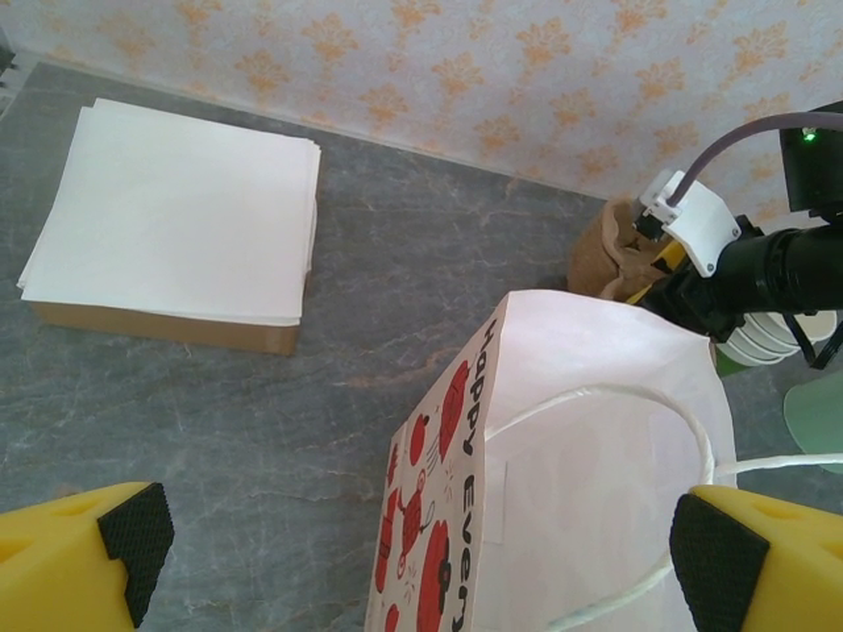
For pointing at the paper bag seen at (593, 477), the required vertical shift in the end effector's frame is down.
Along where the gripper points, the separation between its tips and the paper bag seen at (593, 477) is 7.3in.
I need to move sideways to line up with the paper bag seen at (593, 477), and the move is 4.3in to the right.
